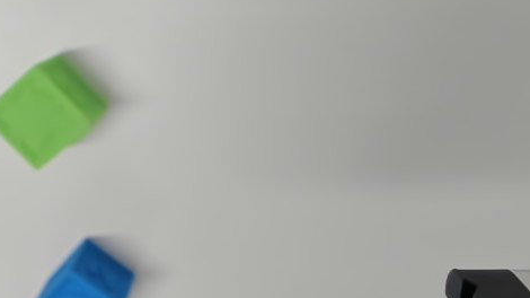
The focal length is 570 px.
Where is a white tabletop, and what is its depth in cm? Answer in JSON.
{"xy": [346, 82], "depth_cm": 44.1}
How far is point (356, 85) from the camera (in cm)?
44.1
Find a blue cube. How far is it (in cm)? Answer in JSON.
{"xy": [80, 296], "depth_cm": 43.3}
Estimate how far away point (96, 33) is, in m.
0.432
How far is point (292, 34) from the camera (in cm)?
43.1
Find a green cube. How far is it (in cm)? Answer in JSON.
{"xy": [45, 112], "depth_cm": 39.8}
